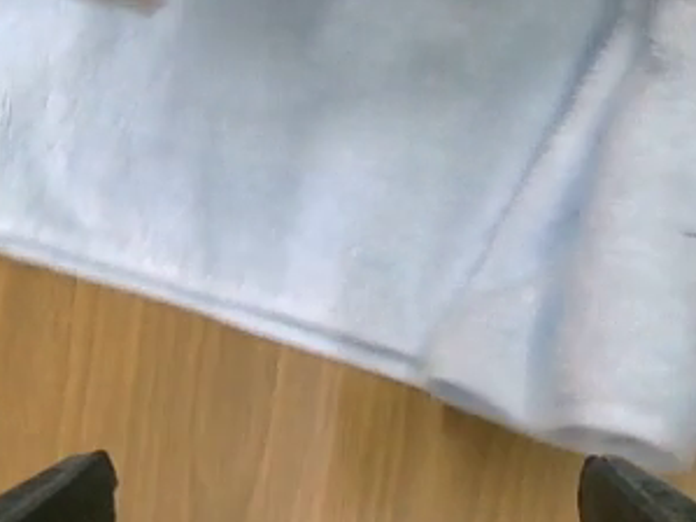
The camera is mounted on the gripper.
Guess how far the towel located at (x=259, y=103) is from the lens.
Approximately 27.8 cm

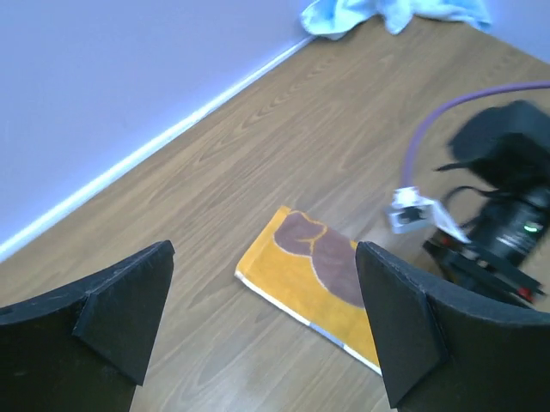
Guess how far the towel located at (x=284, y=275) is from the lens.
Approximately 43.9 cm

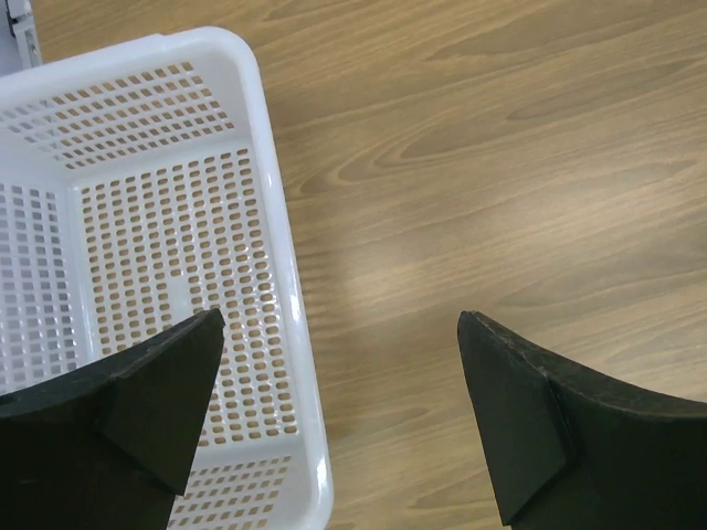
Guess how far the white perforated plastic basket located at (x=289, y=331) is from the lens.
Approximately 26.9 cm

